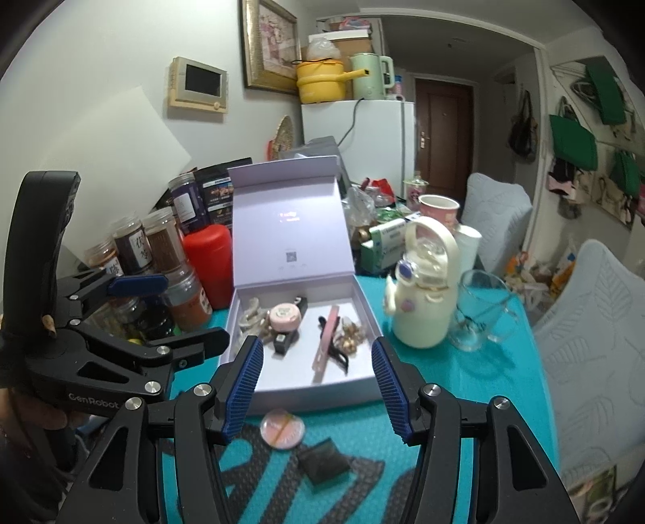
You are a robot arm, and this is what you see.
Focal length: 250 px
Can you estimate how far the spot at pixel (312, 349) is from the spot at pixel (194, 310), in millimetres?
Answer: 218 mm
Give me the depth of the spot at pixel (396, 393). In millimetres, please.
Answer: 78 mm
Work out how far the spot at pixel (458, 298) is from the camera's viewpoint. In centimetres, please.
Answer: 31.5 cm
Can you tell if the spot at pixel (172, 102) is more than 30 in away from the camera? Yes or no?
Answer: no
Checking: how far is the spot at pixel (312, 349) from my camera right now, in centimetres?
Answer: 37.7 cm
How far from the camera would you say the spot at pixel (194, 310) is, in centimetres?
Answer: 39.7 cm
